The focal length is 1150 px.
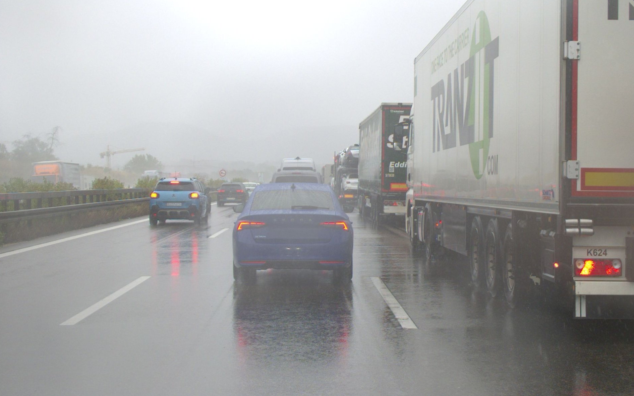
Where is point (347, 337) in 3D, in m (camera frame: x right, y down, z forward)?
(0.42, 1.90, 15.75)

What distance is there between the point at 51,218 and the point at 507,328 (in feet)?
79.8

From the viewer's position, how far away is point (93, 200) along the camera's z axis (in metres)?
44.7

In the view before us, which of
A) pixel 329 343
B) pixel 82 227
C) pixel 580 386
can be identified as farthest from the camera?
pixel 82 227

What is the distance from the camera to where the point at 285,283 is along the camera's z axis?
15761 mm

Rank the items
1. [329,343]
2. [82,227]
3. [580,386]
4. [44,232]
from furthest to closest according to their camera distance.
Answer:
1. [82,227]
2. [44,232]
3. [329,343]
4. [580,386]

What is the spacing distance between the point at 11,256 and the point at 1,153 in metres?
2.26

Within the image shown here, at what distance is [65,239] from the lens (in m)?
28.4

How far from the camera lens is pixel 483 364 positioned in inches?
392

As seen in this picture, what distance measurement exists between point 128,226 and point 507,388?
28043 millimetres

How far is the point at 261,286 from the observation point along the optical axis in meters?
15.8

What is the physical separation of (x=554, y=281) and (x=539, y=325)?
405 mm

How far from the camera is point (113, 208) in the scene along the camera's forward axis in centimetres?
4050

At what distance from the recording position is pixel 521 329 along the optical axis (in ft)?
33.1

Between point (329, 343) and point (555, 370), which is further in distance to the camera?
point (329, 343)

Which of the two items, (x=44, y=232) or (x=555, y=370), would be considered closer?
(x=555, y=370)

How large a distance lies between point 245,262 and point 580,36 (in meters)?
7.04

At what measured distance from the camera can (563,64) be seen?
10.1 meters

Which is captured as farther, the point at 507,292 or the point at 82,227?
the point at 82,227

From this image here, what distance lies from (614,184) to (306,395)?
6840 millimetres

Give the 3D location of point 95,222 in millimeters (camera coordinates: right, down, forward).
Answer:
(-7171, 777, 37127)

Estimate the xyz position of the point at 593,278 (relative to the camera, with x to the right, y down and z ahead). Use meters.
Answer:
(2.55, 0.74, 10.57)

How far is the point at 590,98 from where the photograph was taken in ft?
32.8
